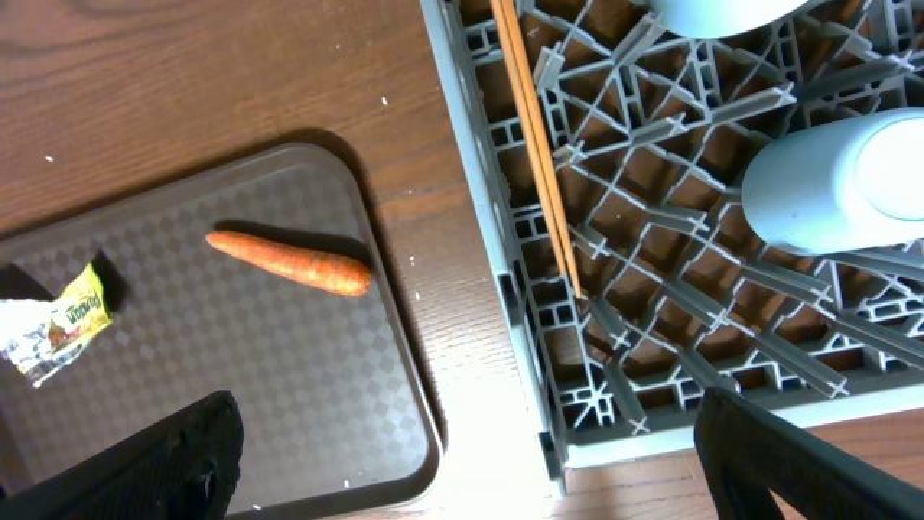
How far must I push the gripper forward so the fingertips line up with the carrot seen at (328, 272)? I need it in centimeters. Answer: 24.0
Which side of the fingers is the carrot on, and how far over? I need it in centimeters. Answer: left: 9.8
